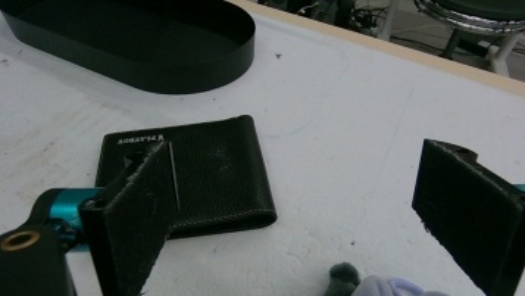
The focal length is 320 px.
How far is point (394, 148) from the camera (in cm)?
26.4
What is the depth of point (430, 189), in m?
0.099
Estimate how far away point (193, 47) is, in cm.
34.9
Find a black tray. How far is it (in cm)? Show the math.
Pixel: (172, 47)
Endpoints: (37, 47), (253, 47)
Apparent size = 253 − 37 = 216 px
Real size ≈ 22.3 cm
Depth = focal length × real size / apparent size = 320 × 22.3 / 216 = 33.0 cm
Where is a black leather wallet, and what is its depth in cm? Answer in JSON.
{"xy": [221, 180], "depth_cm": 21.1}
